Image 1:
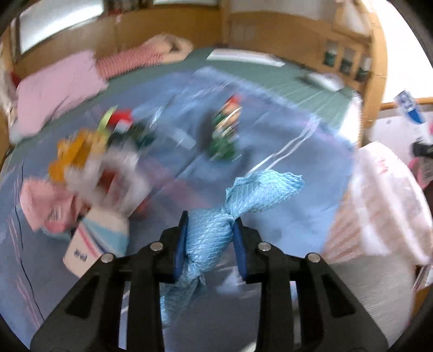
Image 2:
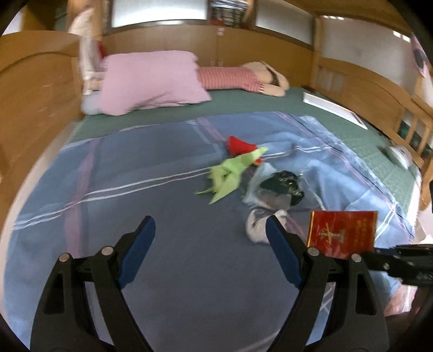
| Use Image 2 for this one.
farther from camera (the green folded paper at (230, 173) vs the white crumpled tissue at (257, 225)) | The green folded paper. |
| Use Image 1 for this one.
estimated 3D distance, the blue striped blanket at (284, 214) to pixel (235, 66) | 30.7 in. |
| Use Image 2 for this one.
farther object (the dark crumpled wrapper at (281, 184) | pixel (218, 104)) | Pixel (218, 104). |
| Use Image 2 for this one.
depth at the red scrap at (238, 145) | 13.3 in. |
